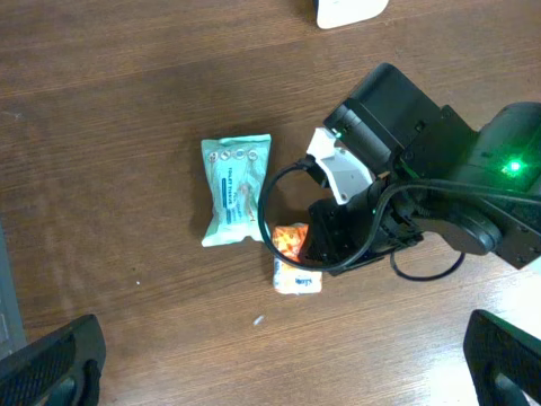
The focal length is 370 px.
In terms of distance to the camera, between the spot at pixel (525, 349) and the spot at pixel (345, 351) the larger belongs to the spot at pixel (345, 351).
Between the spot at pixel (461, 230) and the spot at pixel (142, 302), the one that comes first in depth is the spot at pixel (461, 230).
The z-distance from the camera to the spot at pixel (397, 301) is 42.6 cm.
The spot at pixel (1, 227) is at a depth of 42.5 cm.
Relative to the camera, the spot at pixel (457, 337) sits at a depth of 42.3 cm.
